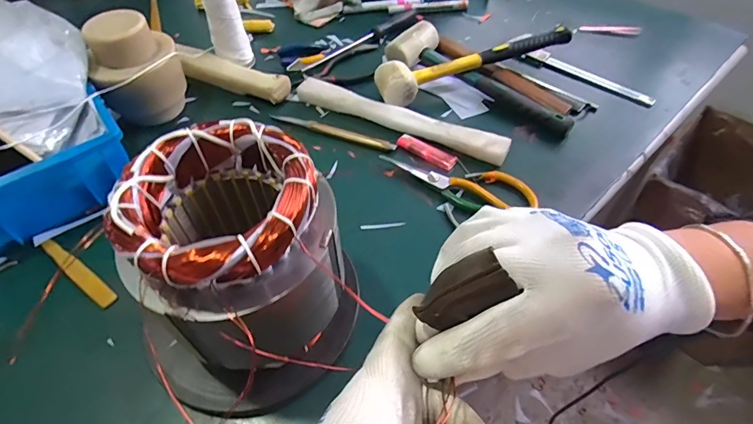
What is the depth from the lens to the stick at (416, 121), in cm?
57.0
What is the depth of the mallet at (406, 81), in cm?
60.2
